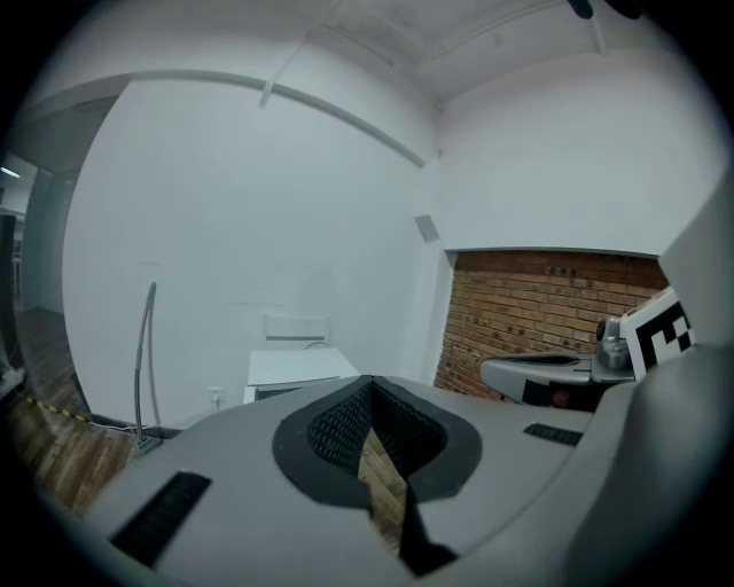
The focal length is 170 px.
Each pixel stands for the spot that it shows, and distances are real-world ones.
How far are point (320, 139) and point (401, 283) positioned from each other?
1.082 metres

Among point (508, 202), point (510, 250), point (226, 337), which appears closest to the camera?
point (226, 337)

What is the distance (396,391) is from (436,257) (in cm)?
132.4

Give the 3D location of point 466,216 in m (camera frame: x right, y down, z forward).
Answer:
(0.702, -0.557, 1.106)

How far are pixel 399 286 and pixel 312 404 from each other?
1.206 metres

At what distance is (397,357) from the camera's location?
1328 mm

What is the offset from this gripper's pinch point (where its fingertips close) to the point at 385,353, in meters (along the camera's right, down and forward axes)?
(0.116, 0.407, 1.147)

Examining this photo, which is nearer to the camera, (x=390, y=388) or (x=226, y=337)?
(x=390, y=388)

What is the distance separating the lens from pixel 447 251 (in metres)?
1.286

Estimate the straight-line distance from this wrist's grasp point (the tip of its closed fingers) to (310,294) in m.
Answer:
0.858

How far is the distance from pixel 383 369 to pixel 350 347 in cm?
38.2

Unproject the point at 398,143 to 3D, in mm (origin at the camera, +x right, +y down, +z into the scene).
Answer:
(213, -1094, 1033)

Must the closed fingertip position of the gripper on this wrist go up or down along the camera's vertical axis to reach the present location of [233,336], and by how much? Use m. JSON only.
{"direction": "down", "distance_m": 0.161}

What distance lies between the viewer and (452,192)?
3.897 feet

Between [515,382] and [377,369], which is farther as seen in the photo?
[377,369]

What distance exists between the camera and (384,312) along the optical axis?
47.12 inches

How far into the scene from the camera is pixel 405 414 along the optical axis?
0.243 feet

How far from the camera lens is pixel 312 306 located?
0.916 m

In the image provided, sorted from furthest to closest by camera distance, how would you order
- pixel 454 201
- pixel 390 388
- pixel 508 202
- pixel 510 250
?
pixel 454 201 → pixel 510 250 → pixel 508 202 → pixel 390 388

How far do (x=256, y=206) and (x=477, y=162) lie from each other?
59.63 inches

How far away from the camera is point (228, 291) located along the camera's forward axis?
67.9 cm

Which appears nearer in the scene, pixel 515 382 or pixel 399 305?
pixel 515 382

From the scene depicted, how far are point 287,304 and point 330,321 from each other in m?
0.265

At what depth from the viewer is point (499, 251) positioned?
105.7 cm

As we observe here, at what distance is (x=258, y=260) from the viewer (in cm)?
74.0

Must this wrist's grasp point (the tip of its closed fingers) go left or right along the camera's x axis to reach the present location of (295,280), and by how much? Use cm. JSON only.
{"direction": "left", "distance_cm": 38.9}

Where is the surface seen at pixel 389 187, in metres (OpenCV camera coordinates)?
(0.138, -0.732, 1.093)
